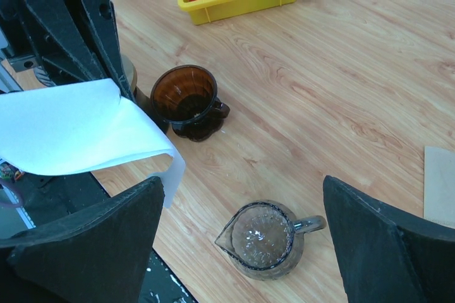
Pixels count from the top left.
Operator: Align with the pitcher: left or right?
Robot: right
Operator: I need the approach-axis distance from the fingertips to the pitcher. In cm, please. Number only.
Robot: 4.1
